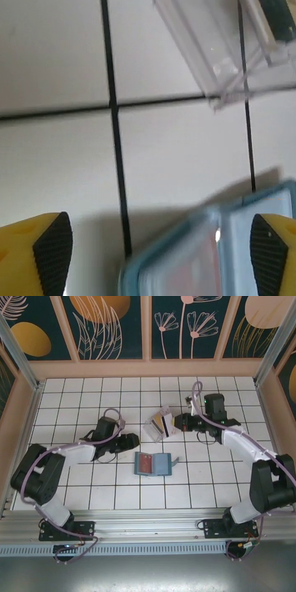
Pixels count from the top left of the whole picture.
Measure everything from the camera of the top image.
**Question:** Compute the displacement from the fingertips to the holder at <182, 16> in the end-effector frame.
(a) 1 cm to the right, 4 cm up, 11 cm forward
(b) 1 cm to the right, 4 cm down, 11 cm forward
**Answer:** (a) 1 cm to the right, 4 cm up, 11 cm forward

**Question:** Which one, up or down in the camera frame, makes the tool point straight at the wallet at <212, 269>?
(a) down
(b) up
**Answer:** (a) down

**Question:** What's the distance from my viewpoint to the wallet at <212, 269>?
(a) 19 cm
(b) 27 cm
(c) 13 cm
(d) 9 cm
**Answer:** (a) 19 cm

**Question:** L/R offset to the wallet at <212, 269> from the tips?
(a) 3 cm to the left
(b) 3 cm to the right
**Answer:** (b) 3 cm to the right

